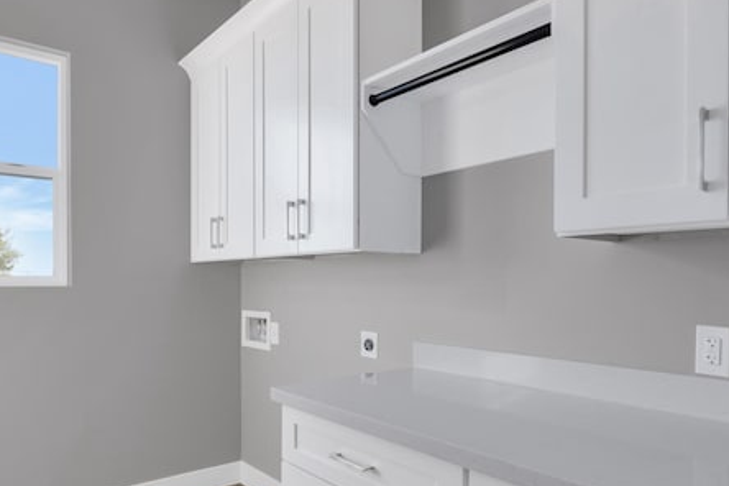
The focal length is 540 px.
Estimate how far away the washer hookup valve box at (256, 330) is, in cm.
320.5
